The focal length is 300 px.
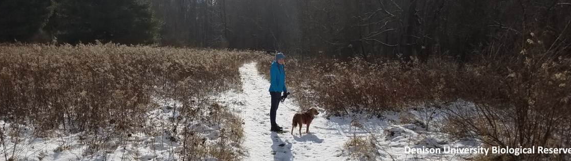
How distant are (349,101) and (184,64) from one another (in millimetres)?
6802

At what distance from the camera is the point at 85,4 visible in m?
23.7

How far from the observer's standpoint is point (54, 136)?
4.31 metres

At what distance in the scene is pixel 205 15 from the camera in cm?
5244

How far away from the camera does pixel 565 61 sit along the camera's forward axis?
10.5ft

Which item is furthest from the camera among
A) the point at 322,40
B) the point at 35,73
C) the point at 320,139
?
the point at 322,40

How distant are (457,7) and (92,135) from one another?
48.2 ft

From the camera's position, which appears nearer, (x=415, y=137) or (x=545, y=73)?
(x=545, y=73)

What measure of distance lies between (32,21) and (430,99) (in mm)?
26516

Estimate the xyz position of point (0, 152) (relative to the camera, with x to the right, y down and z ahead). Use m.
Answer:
(-3.37, 0.86, 3.51)

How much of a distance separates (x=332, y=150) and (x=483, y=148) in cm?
215

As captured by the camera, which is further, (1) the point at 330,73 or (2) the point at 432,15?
(2) the point at 432,15

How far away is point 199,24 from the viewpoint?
2105 inches

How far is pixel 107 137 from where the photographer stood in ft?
14.0

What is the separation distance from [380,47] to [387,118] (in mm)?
15167

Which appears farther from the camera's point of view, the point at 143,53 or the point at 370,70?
the point at 143,53

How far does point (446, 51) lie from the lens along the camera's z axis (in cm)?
1289

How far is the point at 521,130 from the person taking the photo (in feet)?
10.9

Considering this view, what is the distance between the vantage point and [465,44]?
12754mm

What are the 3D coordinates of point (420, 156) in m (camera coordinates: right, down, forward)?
(1.93, 1.10, 4.25)

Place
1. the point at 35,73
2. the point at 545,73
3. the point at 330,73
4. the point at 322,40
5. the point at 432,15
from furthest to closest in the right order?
the point at 322,40 > the point at 432,15 > the point at 330,73 > the point at 35,73 > the point at 545,73

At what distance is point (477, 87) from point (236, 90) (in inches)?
291

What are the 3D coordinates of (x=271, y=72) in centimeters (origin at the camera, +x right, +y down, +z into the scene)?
(-29, -16, 616)
